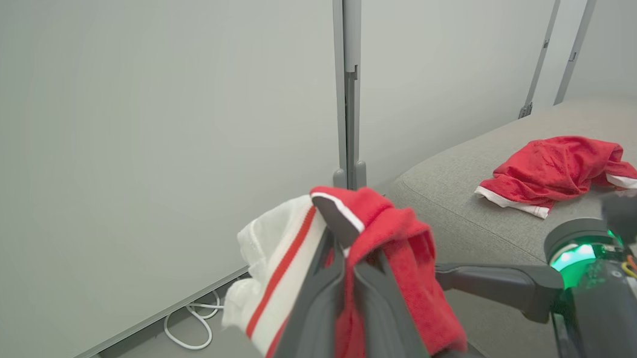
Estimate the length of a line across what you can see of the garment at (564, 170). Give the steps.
Real size ≈ 20.7 cm
Endpoints: (484, 196), (622, 153)
Apparent size = sqrt((622 - 484)^2 + (196 - 153)^2) = 145 px
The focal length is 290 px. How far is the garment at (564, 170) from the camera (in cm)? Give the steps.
Distance from the camera = focal length * real size / apparent size = 290 * 20.7 / 145 = 41.4 cm
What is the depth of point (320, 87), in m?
0.668
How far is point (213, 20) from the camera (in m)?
0.477
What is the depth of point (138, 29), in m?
0.420
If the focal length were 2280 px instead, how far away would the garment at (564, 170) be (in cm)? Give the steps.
Distance from the camera = focal length * real size / apparent size = 2280 * 20.7 / 145 = 325.5 cm
